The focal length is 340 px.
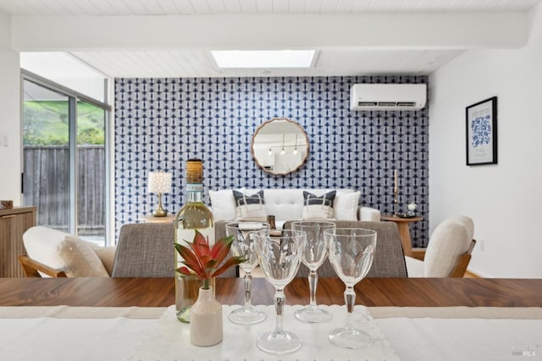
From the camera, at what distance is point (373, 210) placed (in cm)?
428

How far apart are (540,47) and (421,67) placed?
1759 mm

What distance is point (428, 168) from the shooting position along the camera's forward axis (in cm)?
502

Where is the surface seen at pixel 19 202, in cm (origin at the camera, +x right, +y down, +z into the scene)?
(-237, 21, 319)

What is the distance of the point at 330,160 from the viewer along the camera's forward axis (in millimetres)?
5043

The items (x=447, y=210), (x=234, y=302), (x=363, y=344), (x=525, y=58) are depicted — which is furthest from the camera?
(x=447, y=210)

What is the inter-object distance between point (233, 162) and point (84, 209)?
210 cm

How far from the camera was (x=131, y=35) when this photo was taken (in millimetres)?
3170

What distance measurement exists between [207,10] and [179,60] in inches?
52.2

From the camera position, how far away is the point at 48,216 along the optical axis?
146 inches

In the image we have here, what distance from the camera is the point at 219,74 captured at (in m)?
4.88

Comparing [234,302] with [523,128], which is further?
[523,128]

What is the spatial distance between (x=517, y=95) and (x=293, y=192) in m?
2.75

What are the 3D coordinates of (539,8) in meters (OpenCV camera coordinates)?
(2.32, -1.48, 2.93)

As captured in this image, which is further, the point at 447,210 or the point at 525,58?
the point at 447,210

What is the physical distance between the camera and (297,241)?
57 cm

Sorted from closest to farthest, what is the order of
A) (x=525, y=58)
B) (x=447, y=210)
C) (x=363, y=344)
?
(x=363, y=344) < (x=525, y=58) < (x=447, y=210)

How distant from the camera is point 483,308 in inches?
29.5

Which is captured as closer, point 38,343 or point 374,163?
point 38,343

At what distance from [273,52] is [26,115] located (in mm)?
2741

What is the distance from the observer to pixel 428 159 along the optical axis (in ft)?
16.4

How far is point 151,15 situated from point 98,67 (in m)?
1.82

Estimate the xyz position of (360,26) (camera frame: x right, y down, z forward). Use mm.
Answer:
(830, -1428, 3152)
